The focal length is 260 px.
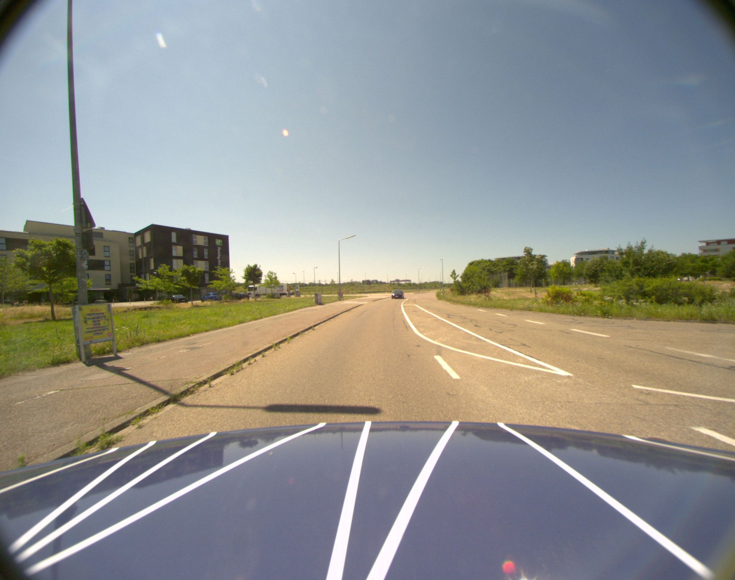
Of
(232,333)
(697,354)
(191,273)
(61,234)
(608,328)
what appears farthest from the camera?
(61,234)

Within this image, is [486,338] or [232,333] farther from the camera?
[232,333]

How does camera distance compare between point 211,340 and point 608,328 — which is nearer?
point 211,340

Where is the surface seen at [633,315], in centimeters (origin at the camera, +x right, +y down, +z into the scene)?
(1300, 113, 1267)

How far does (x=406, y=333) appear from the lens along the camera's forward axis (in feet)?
33.6

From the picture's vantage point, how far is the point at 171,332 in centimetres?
949

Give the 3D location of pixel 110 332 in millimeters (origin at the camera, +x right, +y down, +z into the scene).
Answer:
(-6207, 944, 6201)

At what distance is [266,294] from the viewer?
61631mm

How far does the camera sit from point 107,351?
6440 millimetres

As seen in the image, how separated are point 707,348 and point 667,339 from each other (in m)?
1.34

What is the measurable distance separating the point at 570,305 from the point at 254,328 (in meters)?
18.2

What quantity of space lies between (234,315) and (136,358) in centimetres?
1053

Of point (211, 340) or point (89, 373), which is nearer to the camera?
point (89, 373)

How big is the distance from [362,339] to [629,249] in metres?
17.8

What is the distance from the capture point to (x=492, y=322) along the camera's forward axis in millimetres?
13075

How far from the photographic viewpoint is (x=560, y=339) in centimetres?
882

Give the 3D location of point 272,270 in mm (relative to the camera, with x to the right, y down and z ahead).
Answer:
(-19967, -4627, 53311)

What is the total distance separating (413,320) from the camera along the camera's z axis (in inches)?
548

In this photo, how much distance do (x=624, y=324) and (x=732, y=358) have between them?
274 inches

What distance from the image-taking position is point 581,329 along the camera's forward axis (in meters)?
10.8

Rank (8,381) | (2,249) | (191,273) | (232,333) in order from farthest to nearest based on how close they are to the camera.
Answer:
(2,249)
(191,273)
(232,333)
(8,381)

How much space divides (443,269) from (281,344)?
56308 mm

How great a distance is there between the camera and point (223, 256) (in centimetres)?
6505
